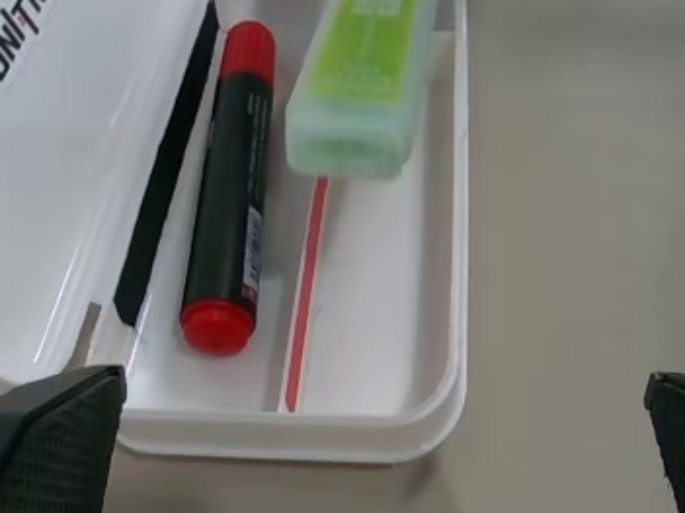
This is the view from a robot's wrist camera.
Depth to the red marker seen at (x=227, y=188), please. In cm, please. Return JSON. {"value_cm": 21.1}
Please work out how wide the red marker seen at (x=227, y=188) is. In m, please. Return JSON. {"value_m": 0.017}
